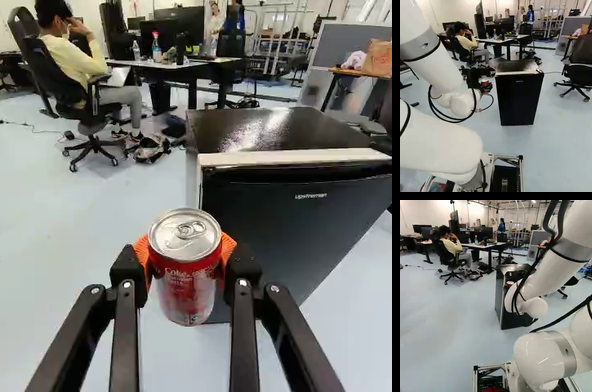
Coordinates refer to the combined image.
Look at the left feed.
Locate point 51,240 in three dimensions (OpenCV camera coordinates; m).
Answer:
(-0.935, 0.286, 1.192)

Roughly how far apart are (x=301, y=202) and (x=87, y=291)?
44.6 cm

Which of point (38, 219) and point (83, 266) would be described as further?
point (38, 219)

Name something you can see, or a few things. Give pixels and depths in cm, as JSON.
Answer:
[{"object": "red drink can", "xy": [186, 282], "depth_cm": 13.4}, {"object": "fridge", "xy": [276, 131], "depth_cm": 54.5}]

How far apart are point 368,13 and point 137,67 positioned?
3.560 metres

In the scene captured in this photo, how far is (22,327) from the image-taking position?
796 millimetres

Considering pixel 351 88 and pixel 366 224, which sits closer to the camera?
pixel 366 224

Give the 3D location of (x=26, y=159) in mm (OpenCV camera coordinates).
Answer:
(-1848, -399, 2024)

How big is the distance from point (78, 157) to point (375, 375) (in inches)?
96.43

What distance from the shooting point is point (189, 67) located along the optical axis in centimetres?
173.2

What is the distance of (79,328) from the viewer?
93 mm

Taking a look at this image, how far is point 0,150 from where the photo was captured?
2.200 meters

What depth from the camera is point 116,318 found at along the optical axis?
0.099 meters

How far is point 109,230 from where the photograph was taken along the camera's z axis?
4.212 ft

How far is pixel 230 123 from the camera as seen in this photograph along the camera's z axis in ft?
1.933

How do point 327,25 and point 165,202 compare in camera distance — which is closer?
point 165,202

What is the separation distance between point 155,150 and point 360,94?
3011mm

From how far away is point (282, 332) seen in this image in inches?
4.04
